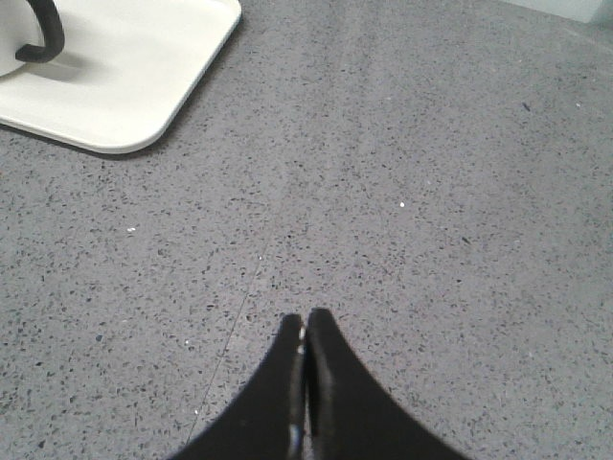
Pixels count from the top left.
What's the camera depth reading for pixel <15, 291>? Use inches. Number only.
9.8
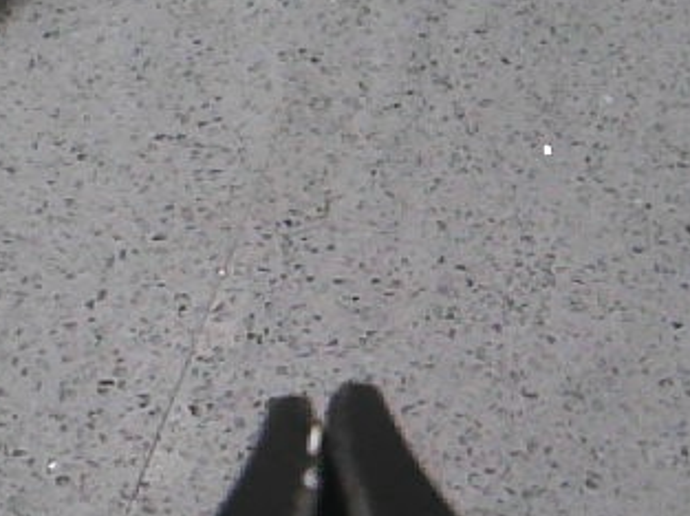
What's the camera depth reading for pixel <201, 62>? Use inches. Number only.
12.6
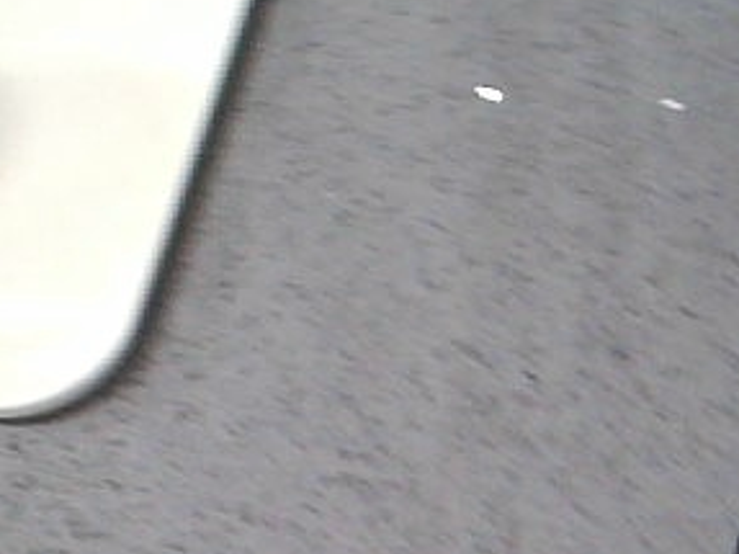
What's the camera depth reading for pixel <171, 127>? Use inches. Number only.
16.2
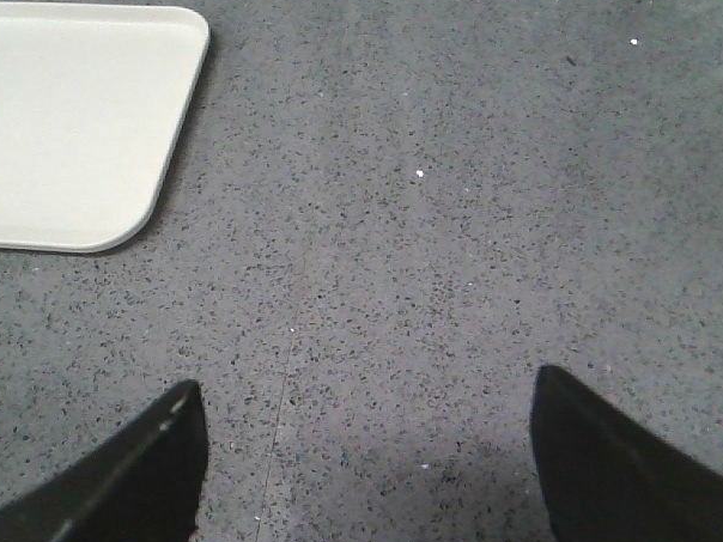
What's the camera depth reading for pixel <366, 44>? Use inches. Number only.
17.1
